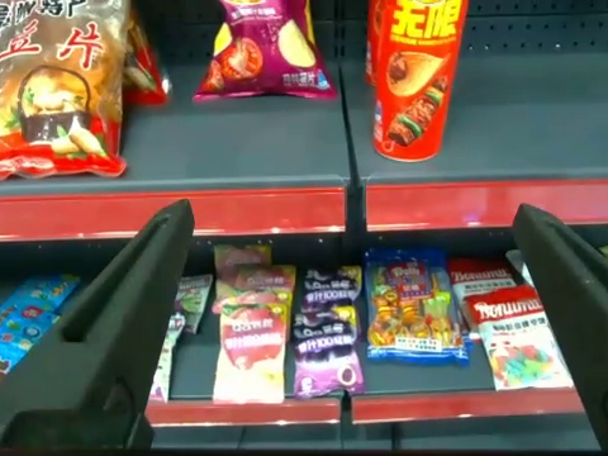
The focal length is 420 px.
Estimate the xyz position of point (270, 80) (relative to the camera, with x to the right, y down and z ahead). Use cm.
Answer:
(-3.8, -16.9, 48.1)

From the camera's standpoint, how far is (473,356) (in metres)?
0.663

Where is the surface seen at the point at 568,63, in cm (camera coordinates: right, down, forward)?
(35.7, -22.2, 54.3)

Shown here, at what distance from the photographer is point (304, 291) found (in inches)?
30.09

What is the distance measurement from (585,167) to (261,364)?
1.704ft

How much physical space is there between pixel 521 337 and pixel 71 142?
0.677 metres

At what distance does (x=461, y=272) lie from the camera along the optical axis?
0.772 m

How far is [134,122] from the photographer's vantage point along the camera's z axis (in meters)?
0.468

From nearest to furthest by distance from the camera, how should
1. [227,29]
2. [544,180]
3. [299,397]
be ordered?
[544,180]
[227,29]
[299,397]

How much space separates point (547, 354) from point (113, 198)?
2.173ft

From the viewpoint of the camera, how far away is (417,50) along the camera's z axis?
1.041ft

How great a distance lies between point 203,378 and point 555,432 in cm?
85.9

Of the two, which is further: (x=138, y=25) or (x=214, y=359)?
(x=214, y=359)

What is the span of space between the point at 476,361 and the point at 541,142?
410 mm

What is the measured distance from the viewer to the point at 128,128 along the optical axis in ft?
1.500

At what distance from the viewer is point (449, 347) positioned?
650 millimetres

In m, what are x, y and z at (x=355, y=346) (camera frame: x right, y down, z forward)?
(0.086, 0.198, 0.680)

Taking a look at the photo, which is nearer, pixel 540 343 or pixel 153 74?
pixel 153 74

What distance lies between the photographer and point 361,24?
561 mm

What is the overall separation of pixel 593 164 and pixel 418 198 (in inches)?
6.40

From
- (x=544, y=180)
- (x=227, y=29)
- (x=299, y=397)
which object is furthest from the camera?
(x=299, y=397)

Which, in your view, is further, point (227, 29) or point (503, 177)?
point (227, 29)

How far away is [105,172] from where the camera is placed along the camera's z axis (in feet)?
1.250
